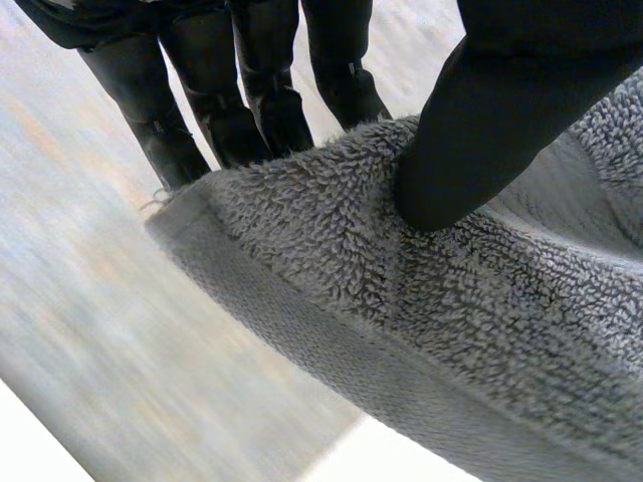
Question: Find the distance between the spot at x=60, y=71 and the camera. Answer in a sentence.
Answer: It's 521 millimeters away.

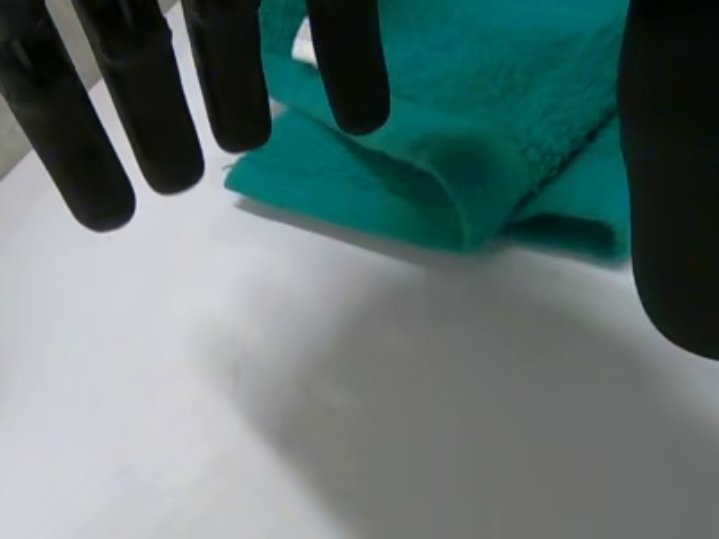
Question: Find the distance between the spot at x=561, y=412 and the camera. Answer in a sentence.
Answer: It's 208 millimeters away.

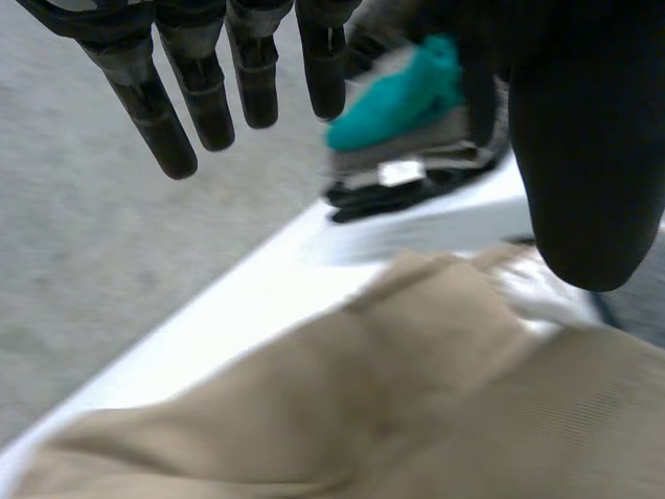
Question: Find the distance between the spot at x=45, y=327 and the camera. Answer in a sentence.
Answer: It's 553 millimeters away.

